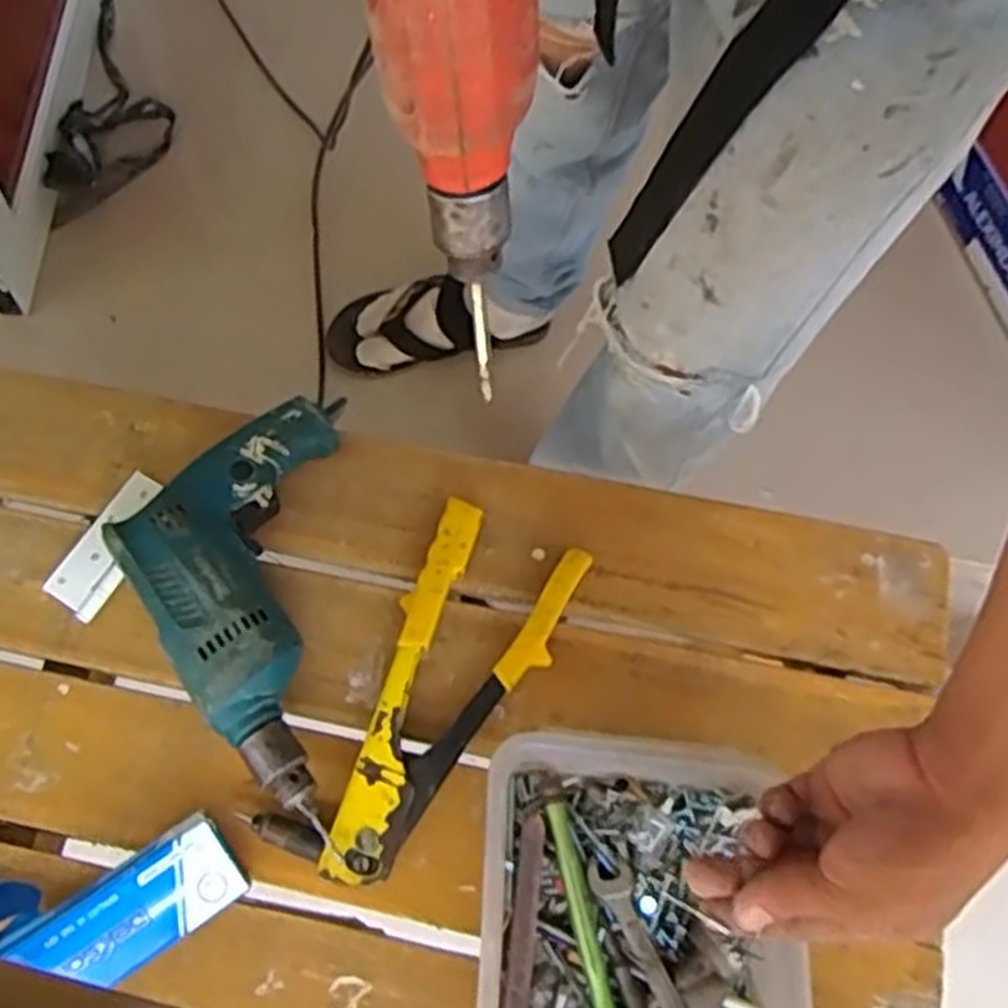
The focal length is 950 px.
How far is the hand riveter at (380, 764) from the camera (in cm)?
58.8
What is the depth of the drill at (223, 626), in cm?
59.9
